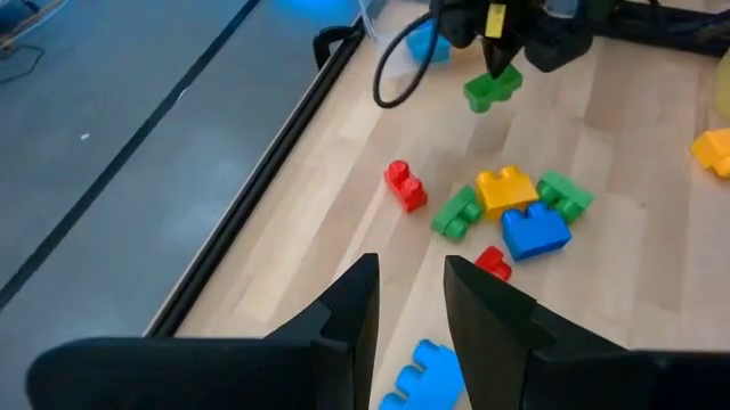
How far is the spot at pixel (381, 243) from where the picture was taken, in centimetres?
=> ~47.3 centimetres
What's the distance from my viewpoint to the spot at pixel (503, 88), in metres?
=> ~0.460 metres
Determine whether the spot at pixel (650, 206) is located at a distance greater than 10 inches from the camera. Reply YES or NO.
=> YES
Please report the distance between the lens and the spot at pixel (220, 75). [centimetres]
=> ~188.3 centimetres
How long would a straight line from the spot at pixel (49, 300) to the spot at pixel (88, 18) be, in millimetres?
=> ~1758 millimetres
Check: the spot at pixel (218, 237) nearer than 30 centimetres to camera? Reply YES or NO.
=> NO
